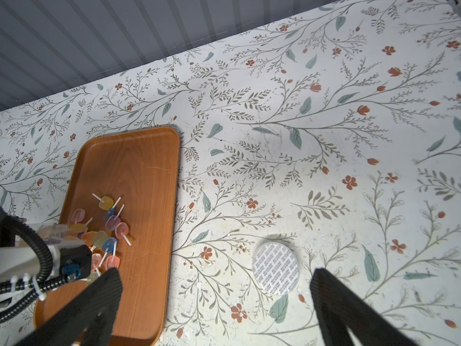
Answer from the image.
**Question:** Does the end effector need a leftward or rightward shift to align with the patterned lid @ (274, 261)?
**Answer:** Right for the patterned lid @ (274, 261).

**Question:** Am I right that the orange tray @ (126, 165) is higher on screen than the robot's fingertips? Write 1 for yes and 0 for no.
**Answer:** 1.

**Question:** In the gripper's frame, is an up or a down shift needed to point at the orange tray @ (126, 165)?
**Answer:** In the end effector's frame, pointing straight at the orange tray @ (126, 165) requires the gripper to move down.

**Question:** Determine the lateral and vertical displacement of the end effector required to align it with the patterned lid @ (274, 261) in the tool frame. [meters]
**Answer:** Move the gripper 0.065 m right and 0.107 m down.

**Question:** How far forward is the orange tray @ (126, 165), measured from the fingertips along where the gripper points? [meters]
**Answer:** Approximately 0.253 m.

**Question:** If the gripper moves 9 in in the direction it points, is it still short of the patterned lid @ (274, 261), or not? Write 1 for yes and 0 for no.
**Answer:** 0

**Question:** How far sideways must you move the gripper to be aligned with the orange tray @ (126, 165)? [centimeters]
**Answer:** 16.9 cm left, approximately.

